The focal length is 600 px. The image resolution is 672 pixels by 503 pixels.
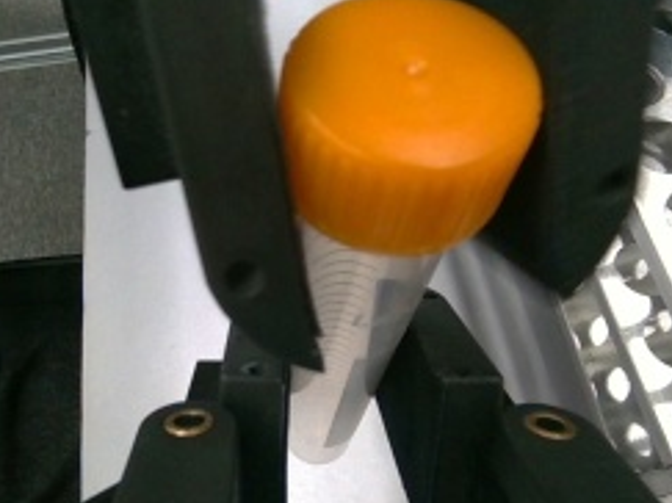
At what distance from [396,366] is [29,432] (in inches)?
11.59

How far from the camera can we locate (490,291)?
23.9cm

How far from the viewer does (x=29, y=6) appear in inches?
48.12

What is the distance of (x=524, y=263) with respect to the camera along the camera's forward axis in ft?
0.217

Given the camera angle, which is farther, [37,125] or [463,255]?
[37,125]

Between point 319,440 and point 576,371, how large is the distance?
0.469ft

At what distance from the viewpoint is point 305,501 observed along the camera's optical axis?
202mm

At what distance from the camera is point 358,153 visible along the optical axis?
3.7cm

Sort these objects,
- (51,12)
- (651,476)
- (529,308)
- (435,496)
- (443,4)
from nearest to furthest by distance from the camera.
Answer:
(443,4)
(435,496)
(651,476)
(529,308)
(51,12)

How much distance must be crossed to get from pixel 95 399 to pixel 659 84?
0.699ft

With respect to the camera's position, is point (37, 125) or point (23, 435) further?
point (37, 125)

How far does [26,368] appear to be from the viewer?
1.070 feet

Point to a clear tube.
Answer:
[349, 346]

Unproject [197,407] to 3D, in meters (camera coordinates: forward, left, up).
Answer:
(0.069, 0.016, -0.018)

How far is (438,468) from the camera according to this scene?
0.247 ft

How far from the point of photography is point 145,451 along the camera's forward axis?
0.200 ft

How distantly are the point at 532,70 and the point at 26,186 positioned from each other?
1132mm

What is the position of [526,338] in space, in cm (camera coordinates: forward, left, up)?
(23.1, -7.0, -3.3)
